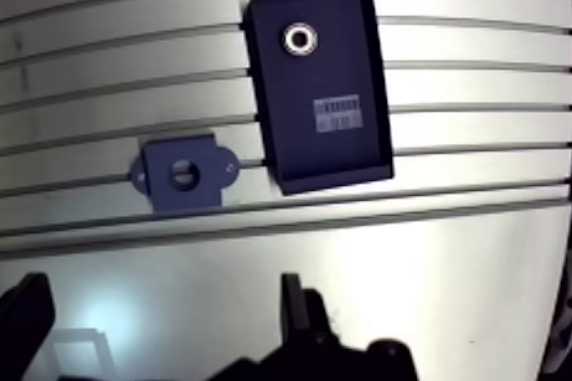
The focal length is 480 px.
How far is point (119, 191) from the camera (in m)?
0.523
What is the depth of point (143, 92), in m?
0.485
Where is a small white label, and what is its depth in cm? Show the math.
Pixel: (338, 112)
Opposite edges: (336, 97), (340, 130)
Size in pixels = sqrt((340 - 336)^2 + (130 - 97)^2) = 33 px
Actual size: about 3.6 cm
Depth = focal length * actual size / size in pixels = 480 * 3.6 / 33 = 52.4 cm
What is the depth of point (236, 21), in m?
0.461
